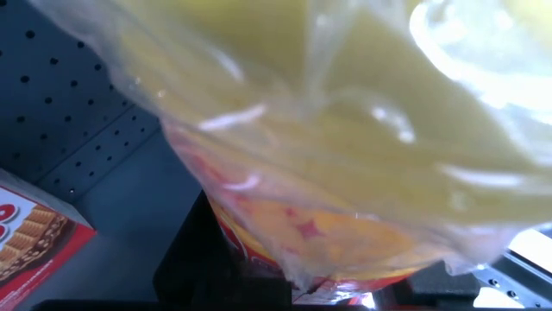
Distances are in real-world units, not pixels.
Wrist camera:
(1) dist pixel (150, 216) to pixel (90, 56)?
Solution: approx. 16.4 centimetres
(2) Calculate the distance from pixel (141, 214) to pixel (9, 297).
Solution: approx. 12.3 centimetres
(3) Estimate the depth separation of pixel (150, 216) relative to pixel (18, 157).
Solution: approx. 6.2 centimetres
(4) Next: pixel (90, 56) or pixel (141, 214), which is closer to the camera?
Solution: pixel (90, 56)
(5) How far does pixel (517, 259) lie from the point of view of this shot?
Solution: approx. 36.5 centimetres
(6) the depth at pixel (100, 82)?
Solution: approx. 26.0 centimetres
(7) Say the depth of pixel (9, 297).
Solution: approx. 24.1 centimetres
